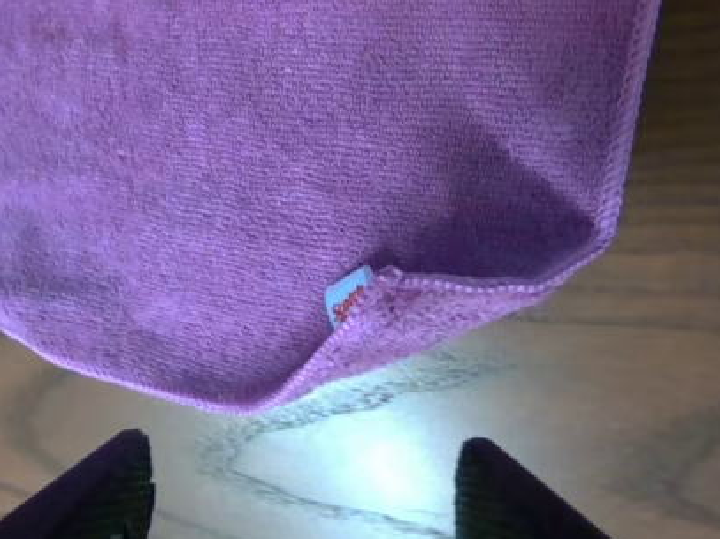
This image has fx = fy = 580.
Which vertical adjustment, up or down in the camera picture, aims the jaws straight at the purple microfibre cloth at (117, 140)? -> up
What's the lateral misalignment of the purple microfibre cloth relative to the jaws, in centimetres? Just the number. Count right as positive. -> -6.2
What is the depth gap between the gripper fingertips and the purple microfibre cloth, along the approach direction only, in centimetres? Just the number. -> 11.8
